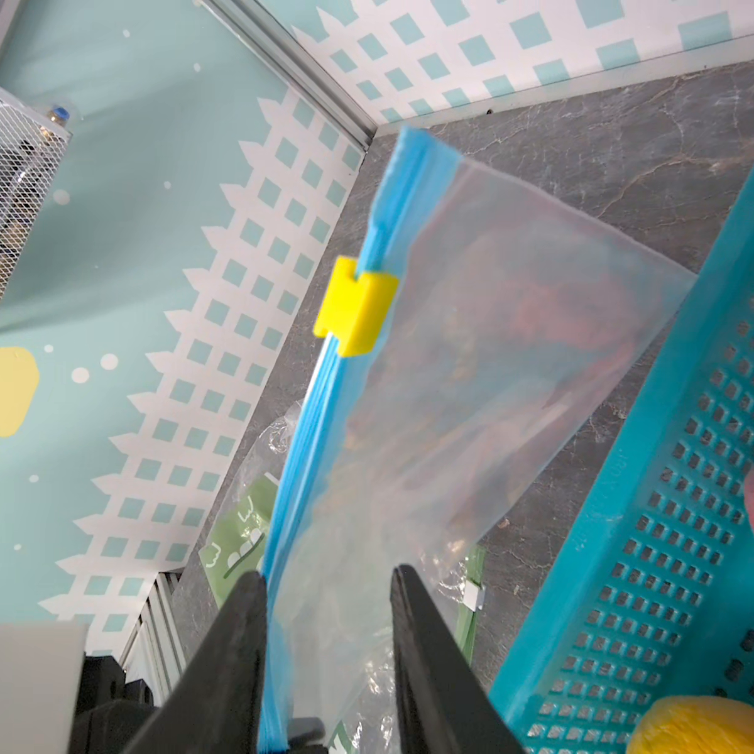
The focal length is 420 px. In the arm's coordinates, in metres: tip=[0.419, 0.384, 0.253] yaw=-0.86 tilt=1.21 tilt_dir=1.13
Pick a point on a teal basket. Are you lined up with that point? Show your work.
Teal basket: pixel (664, 611)
Going straight down, the gripper lands at: (568, 629)
Gap right in the picture ≈ 0.022 m
Gap up in the picture ≈ 0.009 m
Picture right, in the arm's axes = (cos(yaw), sin(yaw)) = (cos(-0.86), sin(-0.86)) = (0.652, -0.758)
Picture up, in the arm's axes = (-sin(yaw), cos(yaw)) = (0.758, 0.652)
Move = gap right × picture right + gap up × picture up = 0.022 × (0.652, -0.758) + 0.009 × (0.758, 0.652) = (0.021, -0.011) m
New position = tip + move = (0.419, 0.384) + (0.021, -0.011) = (0.440, 0.373) m
Distance to move = √(0.021² + (-0.011)²) = 0.024 m
Lined up (within 0.02 m)? 0.024 ≥ 0.02, so no
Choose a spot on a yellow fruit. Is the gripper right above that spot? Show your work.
Yellow fruit: pixel (685, 724)
Going straight down, the gripper lands at: (568, 629)
Gap right in the picture ≈ 0.020 m
Gap up in the picture ≈ -0.029 m
Picture right, in the arm's axes = (cos(yaw), sin(yaw)) = (cos(-0.86), sin(-0.86)) = (0.652, -0.758)
Picture up, in the arm's axes = (-sin(yaw), cos(yaw)) = (0.758, 0.652)
Move = gap right × picture right + gap up × picture up = 0.020 × (0.652, -0.758) + (-0.029) × (0.758, 0.652) = (-0.009, -0.034) m
New position = tip + move = (0.419, 0.384) + (-0.009, -0.034) = (0.410, 0.350) m
Distance to move = √((-0.009)² + (-0.034)²) = 0.035 m
Lined up (within 0.02 m)? 0.035 ≥ 0.02, so no
